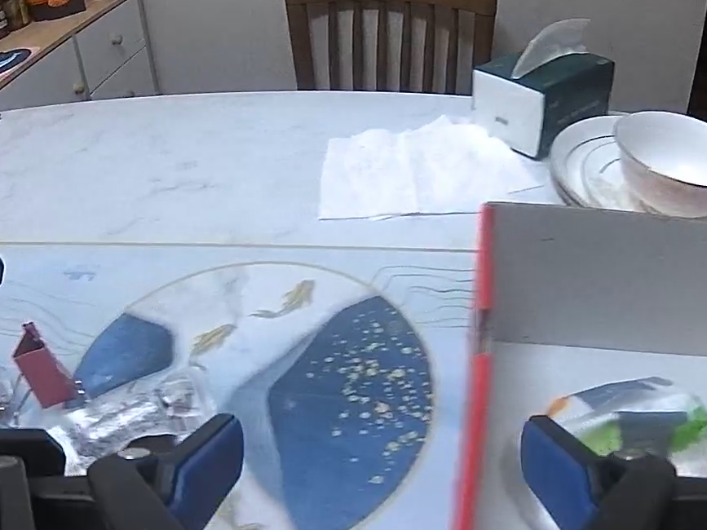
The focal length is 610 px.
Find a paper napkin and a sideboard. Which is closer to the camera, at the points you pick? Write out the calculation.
Paper napkin: at (414, 171), depth ≈ 55.0 cm
Sideboard: at (72, 45), depth ≈ 97.6 cm
Compare the depths: 55.0 < 97.6
Closer: paper napkin
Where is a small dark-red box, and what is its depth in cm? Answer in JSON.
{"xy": [43, 363], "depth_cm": 33.6}
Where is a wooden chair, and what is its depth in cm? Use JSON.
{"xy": [390, 24], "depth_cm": 123.4}
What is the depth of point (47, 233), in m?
0.506
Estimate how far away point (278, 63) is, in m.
1.320
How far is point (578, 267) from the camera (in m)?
0.346
